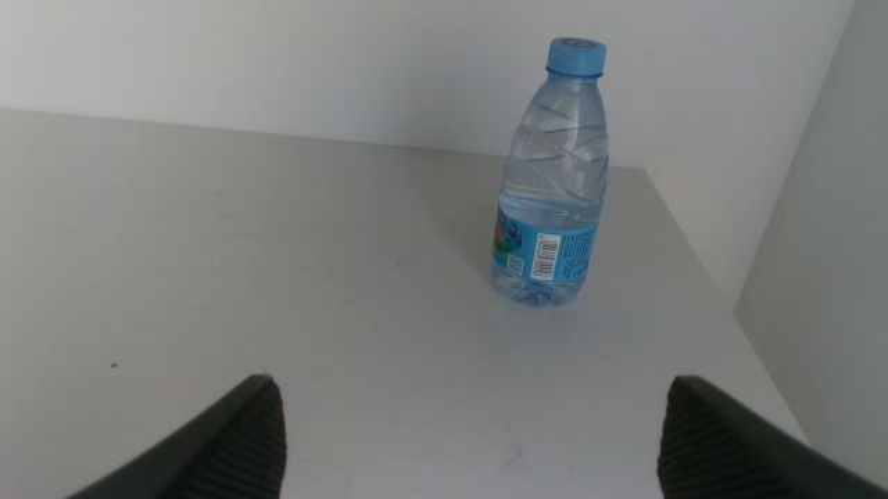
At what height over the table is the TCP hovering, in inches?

6.3

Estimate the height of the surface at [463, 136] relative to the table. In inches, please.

0.6

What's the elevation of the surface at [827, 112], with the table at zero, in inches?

3.3

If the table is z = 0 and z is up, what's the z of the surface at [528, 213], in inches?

2.7

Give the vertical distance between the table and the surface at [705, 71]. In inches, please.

4.1

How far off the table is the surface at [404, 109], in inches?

1.5

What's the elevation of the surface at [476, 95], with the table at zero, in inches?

2.3

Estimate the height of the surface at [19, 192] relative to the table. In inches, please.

0.0

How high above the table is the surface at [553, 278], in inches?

1.1

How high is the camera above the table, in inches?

9.7

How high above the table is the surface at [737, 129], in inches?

2.0

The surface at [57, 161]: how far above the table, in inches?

0.0

